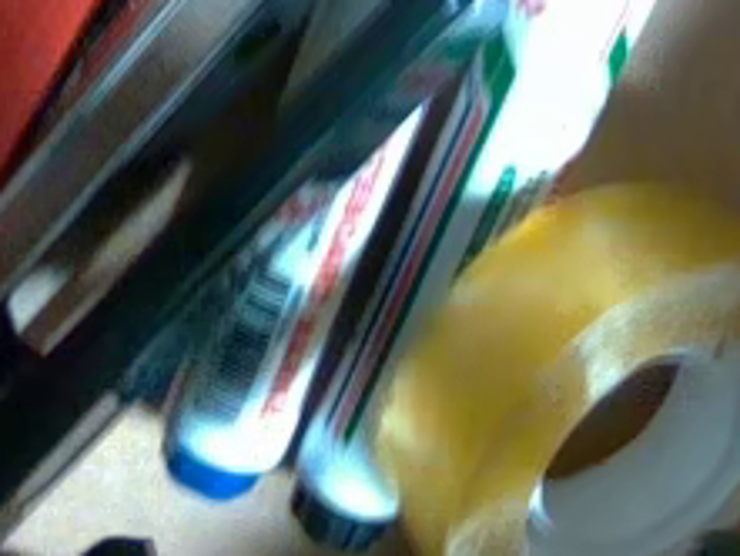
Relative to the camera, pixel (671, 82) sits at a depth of 12.6 cm.
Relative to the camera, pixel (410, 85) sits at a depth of 10.6 cm.
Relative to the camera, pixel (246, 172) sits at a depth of 10.9 cm.
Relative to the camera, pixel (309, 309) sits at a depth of 11.9 cm.
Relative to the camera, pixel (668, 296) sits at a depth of 11.7 cm.
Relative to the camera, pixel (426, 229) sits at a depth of 11.7 cm.
